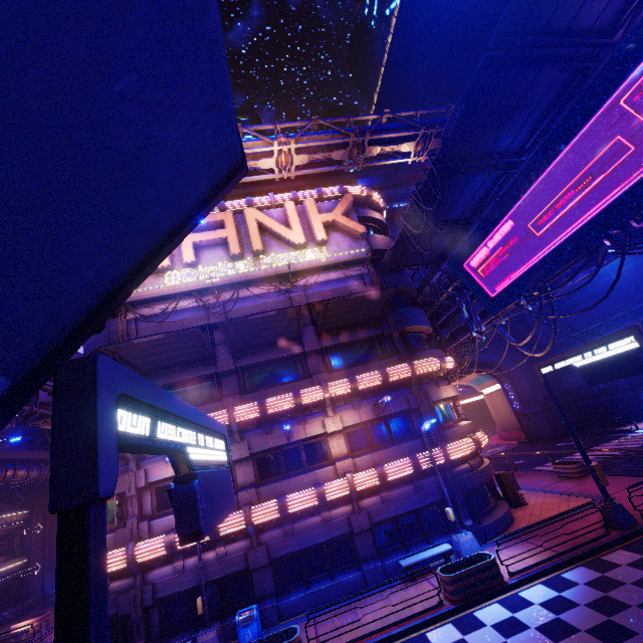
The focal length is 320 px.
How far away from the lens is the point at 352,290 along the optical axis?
2088cm

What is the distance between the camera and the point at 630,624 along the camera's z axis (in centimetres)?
863

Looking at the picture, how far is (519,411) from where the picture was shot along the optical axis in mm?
44250

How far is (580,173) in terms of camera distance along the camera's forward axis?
12.3 metres

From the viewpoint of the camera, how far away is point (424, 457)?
53.8 ft

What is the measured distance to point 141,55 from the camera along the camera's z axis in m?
2.94

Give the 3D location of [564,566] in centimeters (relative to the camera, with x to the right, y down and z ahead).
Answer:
(917, 924, 1215)

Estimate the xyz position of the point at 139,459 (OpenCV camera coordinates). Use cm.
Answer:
(-910, 690, 1605)

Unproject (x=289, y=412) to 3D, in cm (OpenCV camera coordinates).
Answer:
(-168, 484, 1711)

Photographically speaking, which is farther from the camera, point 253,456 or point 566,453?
point 566,453

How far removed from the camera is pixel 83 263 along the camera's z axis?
3.49 metres

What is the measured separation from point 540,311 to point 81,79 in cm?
2006

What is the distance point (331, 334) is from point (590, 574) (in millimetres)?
14411

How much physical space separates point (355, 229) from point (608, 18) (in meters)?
13.2

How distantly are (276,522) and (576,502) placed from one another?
16.1m

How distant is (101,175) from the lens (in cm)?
317

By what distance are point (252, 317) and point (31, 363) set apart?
11.5 meters

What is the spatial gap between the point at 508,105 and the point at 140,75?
13530 mm

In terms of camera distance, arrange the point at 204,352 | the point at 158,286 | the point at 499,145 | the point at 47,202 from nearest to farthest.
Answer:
the point at 47,202 → the point at 499,145 → the point at 204,352 → the point at 158,286

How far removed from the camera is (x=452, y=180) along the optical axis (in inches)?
582

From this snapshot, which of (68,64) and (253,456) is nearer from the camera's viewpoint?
(68,64)

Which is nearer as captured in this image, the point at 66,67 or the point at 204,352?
the point at 66,67

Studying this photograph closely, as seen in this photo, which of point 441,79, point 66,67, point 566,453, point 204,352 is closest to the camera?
point 66,67
